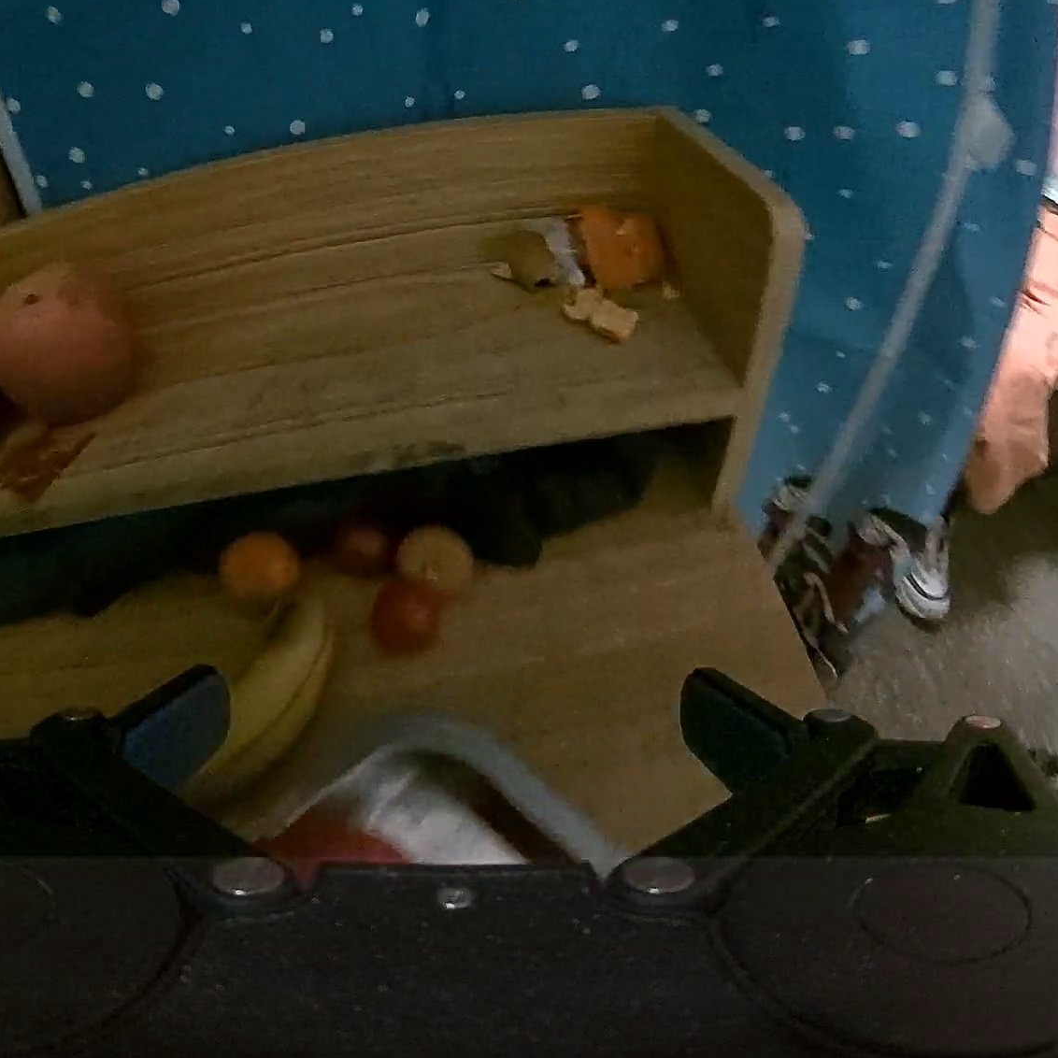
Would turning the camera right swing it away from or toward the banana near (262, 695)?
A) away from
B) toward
A
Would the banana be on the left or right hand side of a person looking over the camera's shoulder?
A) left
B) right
A
